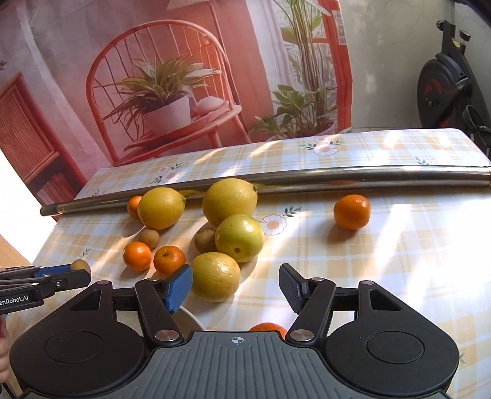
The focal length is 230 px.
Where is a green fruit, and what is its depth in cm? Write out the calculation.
Position in the image: (239, 236)
Edges: (219, 225), (261, 249)
Size in pixels = sqrt((261 - 219)**2 + (249 - 225)**2) = 48 px
True size ~ 4.5 cm
Depth = focal length * true size / size in pixels = 230 * 4.5 / 48 = 21.6 cm
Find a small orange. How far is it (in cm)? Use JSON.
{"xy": [352, 209], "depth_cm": 20.1}
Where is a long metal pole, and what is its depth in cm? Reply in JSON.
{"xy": [326, 179], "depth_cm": 24.8}
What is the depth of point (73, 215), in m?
0.423
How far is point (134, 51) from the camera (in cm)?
43.5
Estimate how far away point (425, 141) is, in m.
0.275
